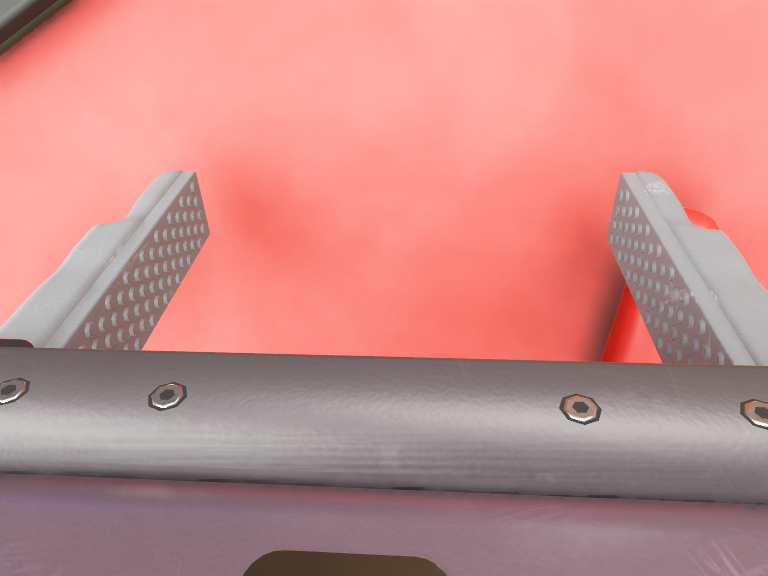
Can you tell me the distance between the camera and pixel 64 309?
0.360 ft

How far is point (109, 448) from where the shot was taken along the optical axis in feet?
0.223

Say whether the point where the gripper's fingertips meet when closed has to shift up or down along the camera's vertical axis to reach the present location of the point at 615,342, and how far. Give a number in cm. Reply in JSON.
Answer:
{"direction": "down", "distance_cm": 3.8}

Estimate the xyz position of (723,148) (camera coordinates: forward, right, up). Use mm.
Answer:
(169, 97, 40)

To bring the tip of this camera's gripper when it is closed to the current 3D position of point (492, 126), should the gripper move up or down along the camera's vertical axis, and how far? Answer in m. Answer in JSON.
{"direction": "up", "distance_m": 0.024}

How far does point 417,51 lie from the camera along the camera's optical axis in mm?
172

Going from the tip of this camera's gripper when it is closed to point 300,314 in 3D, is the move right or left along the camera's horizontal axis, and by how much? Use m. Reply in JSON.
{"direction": "left", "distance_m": 0.031}

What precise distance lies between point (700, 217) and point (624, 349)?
40 mm

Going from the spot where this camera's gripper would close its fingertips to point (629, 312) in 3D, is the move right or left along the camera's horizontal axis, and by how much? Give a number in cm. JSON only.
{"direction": "right", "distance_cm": 6.2}

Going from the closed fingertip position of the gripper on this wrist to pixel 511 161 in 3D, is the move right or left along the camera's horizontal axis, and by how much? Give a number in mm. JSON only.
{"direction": "right", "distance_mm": 32}

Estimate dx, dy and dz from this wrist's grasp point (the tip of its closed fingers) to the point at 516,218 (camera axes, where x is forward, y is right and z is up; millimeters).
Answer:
(14, 34, -2)

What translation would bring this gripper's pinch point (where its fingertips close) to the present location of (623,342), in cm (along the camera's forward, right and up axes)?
(0.2, 6.1, -3.8)

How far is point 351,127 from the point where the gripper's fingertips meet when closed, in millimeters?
32

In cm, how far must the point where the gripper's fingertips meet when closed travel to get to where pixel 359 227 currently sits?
2.3

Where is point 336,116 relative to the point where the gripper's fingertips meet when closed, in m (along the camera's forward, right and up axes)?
(0.014, -0.019, 0.028)

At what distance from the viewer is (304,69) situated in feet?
0.576

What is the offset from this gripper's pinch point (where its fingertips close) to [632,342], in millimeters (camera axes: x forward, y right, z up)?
(0, 63, -38)

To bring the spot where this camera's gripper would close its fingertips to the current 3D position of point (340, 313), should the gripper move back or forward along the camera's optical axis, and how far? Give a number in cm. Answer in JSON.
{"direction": "forward", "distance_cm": 2.2}
